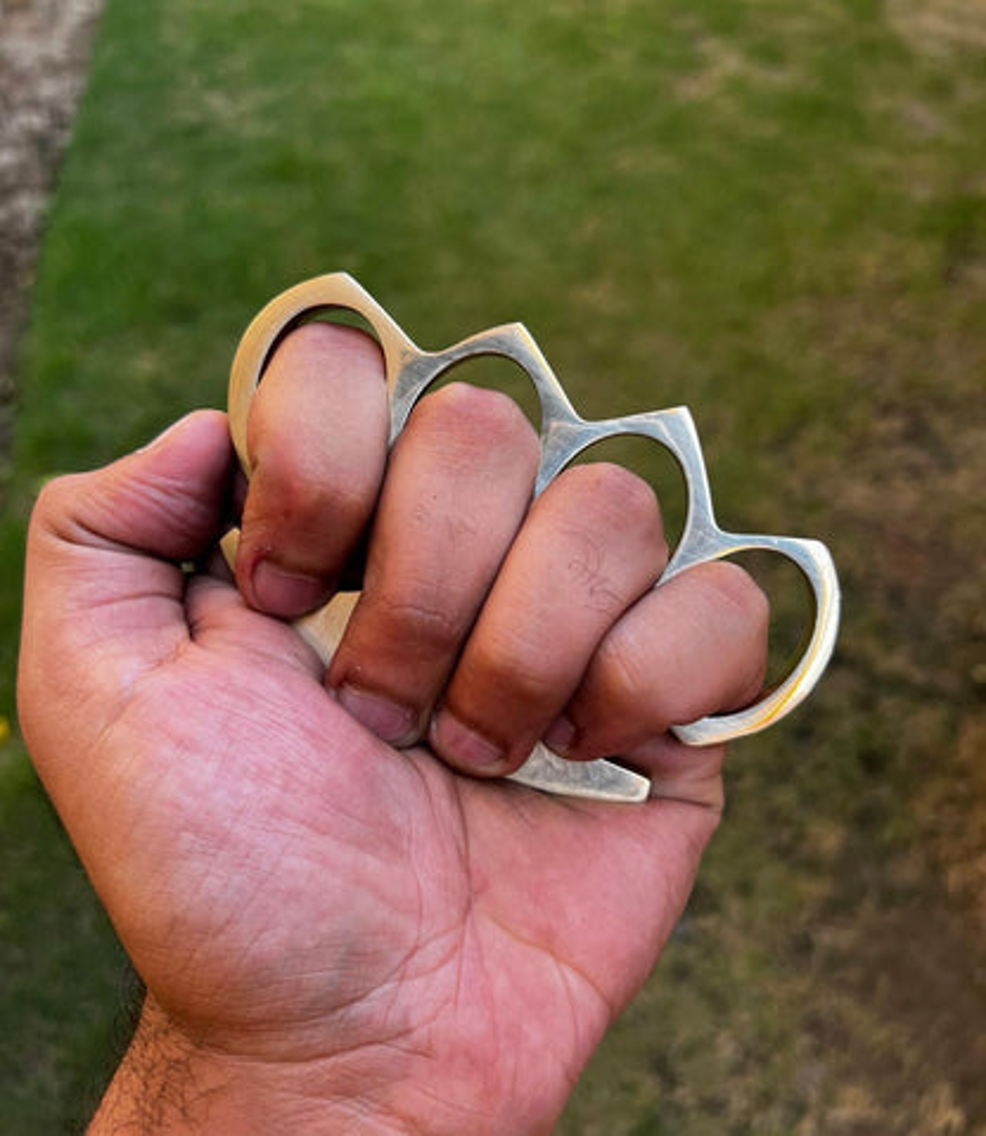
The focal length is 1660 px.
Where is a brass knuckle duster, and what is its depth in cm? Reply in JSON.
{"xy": [553, 463], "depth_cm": 25.9}
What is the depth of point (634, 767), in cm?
26.7
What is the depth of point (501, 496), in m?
0.251
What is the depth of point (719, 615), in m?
0.249
